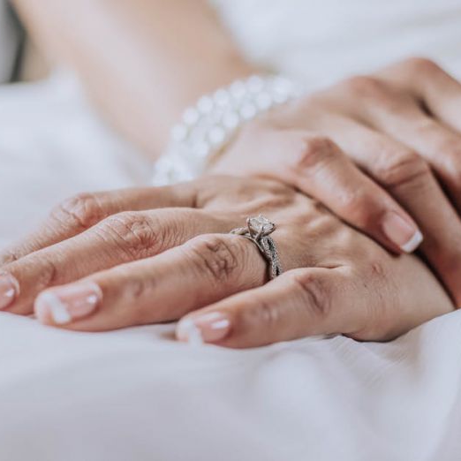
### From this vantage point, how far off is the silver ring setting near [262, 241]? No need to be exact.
In camera coordinates, the silver ring setting near [262, 241] has a depth of 32 cm.

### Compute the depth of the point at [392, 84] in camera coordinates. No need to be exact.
The range from the camera to the point at [392, 84] is 41 cm.

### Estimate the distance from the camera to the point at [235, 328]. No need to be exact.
Looking through the camera, the point at [235, 328] is about 29 cm away.

